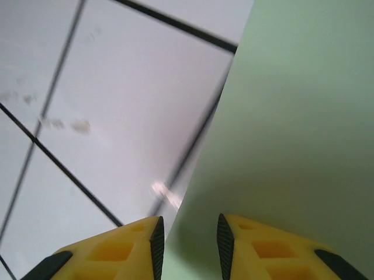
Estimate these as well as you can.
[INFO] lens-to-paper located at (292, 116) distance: 81 mm
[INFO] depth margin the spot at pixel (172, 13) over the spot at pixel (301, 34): 25 mm
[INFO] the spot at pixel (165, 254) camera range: 107 mm
